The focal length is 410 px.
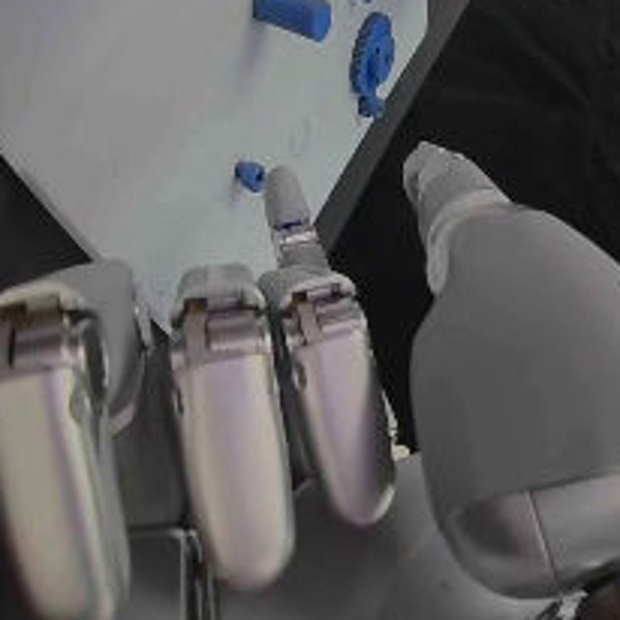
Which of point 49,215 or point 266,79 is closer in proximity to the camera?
point 49,215

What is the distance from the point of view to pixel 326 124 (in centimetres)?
30.6

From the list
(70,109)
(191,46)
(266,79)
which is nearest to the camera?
(70,109)

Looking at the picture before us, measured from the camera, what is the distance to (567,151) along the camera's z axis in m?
0.72

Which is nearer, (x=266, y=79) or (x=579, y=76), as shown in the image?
(x=266, y=79)

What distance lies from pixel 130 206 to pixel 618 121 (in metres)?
1.03

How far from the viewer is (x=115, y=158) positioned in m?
0.15

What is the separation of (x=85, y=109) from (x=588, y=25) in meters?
1.28

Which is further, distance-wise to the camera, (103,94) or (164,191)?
(164,191)

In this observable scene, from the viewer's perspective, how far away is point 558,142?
735 millimetres

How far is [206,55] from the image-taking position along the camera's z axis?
16.5 cm

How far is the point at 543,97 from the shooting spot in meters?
0.78

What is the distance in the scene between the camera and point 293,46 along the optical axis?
21.6 cm

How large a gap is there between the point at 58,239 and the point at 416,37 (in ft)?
1.31

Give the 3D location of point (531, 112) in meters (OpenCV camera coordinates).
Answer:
(0.494, -0.354, 0.768)

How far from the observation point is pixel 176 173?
0.18 metres

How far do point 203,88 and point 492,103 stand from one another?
0.82 metres

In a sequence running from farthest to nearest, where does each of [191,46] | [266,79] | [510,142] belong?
[510,142], [266,79], [191,46]

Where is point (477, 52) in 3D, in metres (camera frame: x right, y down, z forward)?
(0.400, -0.510, 0.848)

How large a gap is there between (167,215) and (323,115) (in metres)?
0.16

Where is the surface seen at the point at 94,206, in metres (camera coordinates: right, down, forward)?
(-0.086, -0.029, 0.149)

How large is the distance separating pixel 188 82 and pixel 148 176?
0.04 meters

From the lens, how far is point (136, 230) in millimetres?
172
